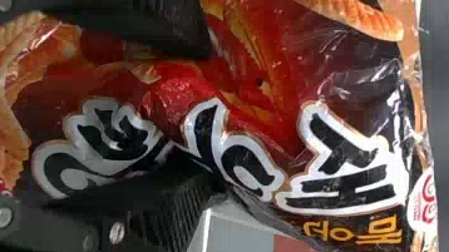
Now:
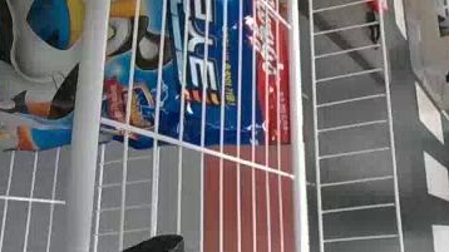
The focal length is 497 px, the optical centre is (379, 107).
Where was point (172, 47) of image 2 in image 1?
out of view
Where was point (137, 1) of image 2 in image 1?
out of view
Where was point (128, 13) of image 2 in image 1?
out of view
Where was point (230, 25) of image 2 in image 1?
out of view
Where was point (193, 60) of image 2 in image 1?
out of view
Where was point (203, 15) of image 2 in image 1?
out of view
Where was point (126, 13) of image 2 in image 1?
out of view
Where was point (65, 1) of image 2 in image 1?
out of view
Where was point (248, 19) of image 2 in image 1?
out of view
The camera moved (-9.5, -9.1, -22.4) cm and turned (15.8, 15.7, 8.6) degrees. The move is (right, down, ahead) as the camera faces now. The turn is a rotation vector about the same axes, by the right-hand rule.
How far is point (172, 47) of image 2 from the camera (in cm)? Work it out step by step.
Match in image 1: out of view, so can't triangulate
Depth: about 43.4 cm
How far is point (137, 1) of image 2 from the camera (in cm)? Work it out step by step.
Match in image 1: out of view, so can't triangulate
Depth: about 42.2 cm
